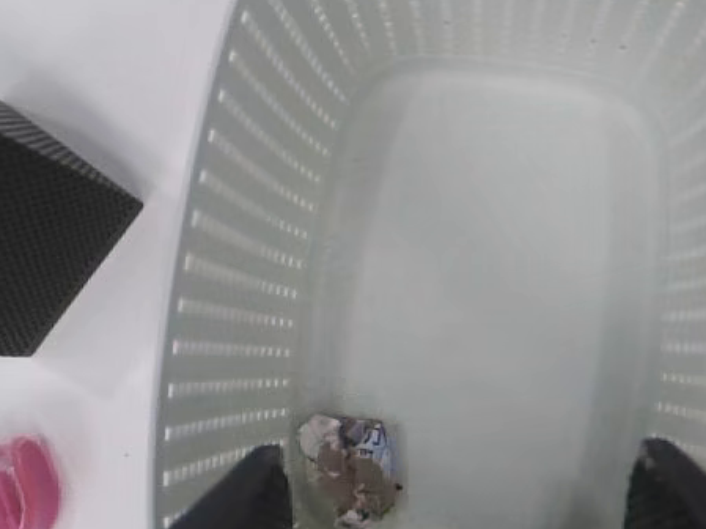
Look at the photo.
Prompt: Estimate how far the pink sharpener sits to the left or right of the gripper tips. Tell me briefly.
Response: 153mm left.

Prompt: Relative to the gripper, is the basket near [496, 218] on the left?
Response: no

Prompt: From the tips of the fingers, how far forward along the approach axis is the pink sharpener? Tell me briefly.
Response: Around 124mm forward.

